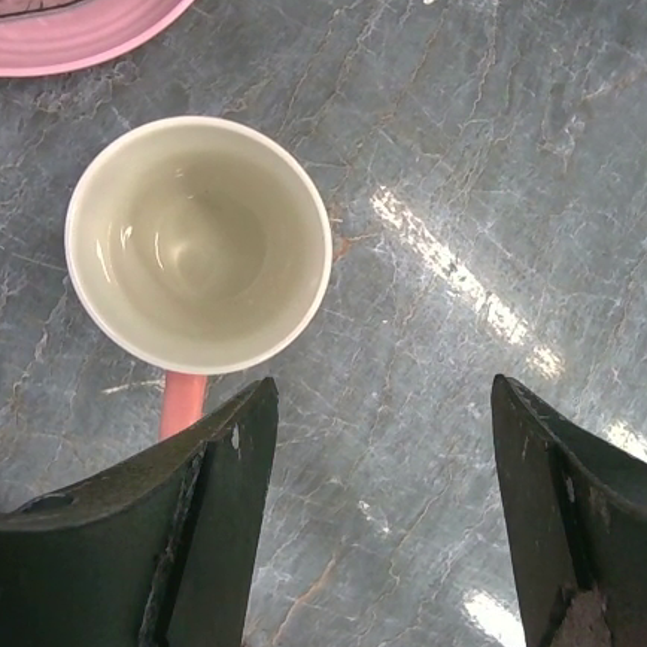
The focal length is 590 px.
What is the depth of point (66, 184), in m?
0.264
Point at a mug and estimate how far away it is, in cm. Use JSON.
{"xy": [197, 236], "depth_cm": 28.2}
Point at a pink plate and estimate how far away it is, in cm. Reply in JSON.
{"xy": [75, 38], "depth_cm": 23.8}
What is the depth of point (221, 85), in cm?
27.7
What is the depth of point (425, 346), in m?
0.320
